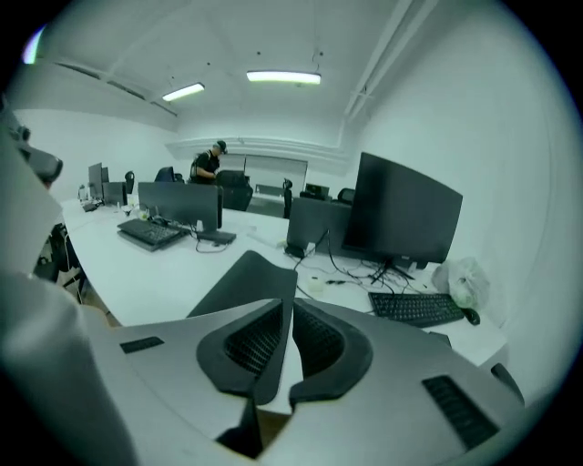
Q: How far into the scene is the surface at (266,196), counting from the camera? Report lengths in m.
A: 3.53
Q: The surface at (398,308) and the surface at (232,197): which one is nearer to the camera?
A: surface at (398,308)
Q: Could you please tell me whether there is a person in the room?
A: Yes, a person is standing towards the back of the room.
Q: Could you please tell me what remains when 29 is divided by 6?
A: The remainder is 5, since 6 times 4 is 24 and 29 minus 24 is 5.
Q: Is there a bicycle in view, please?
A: No, there isn't.
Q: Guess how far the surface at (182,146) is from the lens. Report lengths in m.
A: 3.13
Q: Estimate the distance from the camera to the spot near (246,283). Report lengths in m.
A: 0.39
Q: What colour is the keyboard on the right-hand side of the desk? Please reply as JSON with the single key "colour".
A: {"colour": "black"}
